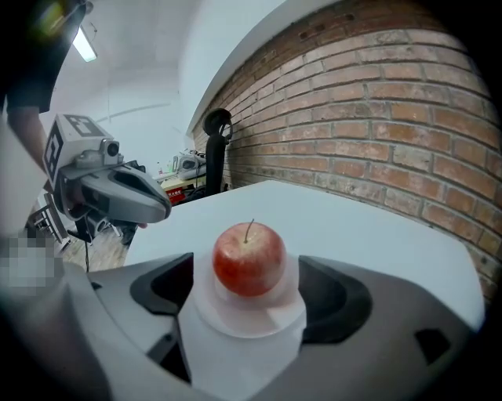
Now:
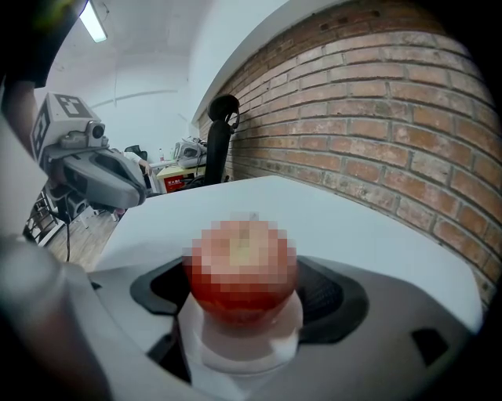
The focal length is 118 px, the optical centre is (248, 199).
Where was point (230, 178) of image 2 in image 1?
[229, 186]
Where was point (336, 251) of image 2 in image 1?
[325, 242]
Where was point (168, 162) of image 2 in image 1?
[167, 175]
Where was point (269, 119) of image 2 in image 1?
[260, 128]
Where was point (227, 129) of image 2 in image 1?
[222, 141]
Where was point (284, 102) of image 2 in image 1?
[272, 112]
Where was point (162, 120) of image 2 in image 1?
[157, 134]
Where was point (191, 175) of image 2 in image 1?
[191, 185]
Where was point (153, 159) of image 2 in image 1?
[152, 173]
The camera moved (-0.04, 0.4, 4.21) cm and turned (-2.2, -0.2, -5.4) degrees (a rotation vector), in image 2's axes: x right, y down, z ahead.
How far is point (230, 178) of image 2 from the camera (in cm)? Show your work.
Match in image 1: (229, 186)
Lens distortion: small
With the camera's turn undone = (229, 186) rotated by (2.2, 0.2, 5.4) degrees = (231, 180)
Parallax in y = 180 - 178 = 2 px, too small to triangulate
Depth ≈ 110.5 cm
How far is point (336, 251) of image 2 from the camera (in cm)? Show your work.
Match in image 1: (325, 242)
Lens distortion: too large to triangulate
Depth ≈ 15.5 cm
